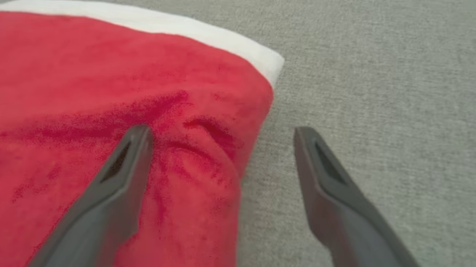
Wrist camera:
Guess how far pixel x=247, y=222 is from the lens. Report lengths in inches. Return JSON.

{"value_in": 5.0}

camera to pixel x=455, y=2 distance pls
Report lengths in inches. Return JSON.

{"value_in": 9.0}

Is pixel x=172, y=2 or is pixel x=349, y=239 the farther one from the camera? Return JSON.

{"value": "pixel x=172, y=2"}

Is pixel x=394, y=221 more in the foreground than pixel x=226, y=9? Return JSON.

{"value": true}

